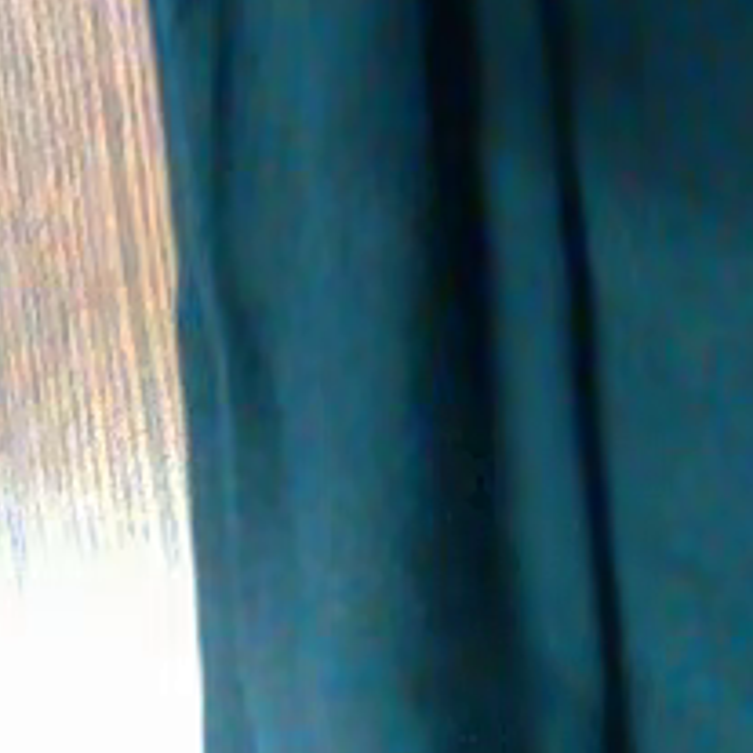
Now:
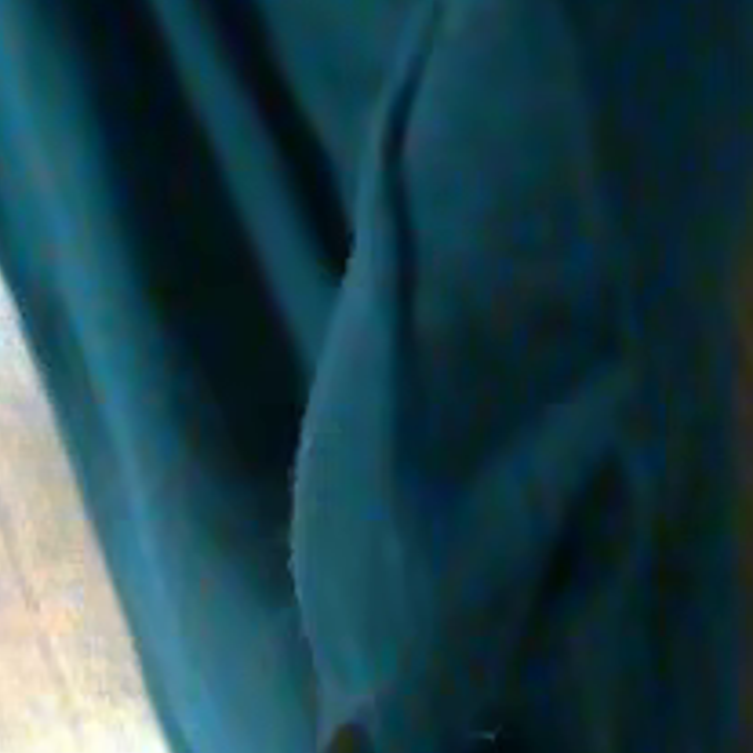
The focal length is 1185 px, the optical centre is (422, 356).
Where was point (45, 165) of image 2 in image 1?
[373, 206]
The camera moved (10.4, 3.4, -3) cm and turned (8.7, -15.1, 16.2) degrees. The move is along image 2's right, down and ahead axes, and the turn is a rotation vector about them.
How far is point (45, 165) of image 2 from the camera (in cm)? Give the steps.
Match in image 1: (373, 206)
Lens distortion: small
With the camera's turn undone = (373, 206) rotated by (-8.7, 15.1, -16.2) degrees = (670, 359)
Parallax in x = 670 - 45 = 625 px
Pixels from centre = 670 - 422 = 248 px
Depth = (focal length * move right - pixels from centre * move ahead) / parallax = (1185 * 10.4 - 248 * (-3)) / 625 = (12324 - (-744)) / 625 = 13068 / 625 = 20.9 cm
